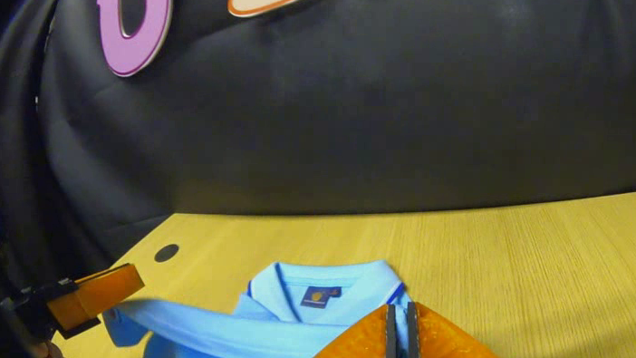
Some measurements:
Operator: Is the separation between pixel 592,156 and the camera under 10 centimetres?
Robot: no
Operator: Tell me how far into the scene pixel 221,204 sits, measured from the camera.
Robot: ~51.2 centimetres
Operator: More than 70 centimetres between the camera and pixel 352,78?
Robot: no
Operator: Of pixel 251,110 and pixel 485,14, which sits deeper in the scene?
Robot: pixel 251,110
Operator: Report the depth value at pixel 245,169.
Robot: ~44.0 centimetres
Operator: What's the distance to pixel 425,232 from the camera position?
Robot: ~34.4 centimetres
